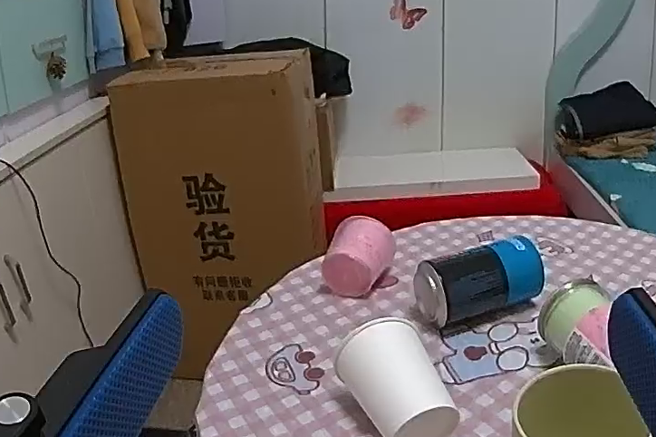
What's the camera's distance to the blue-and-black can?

About 48.8 cm.

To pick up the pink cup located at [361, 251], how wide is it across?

About 6.4 cm.

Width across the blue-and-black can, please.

About 6.1 cm.

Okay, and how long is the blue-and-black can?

About 12.5 cm.

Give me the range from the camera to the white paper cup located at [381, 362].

About 37.3 cm.

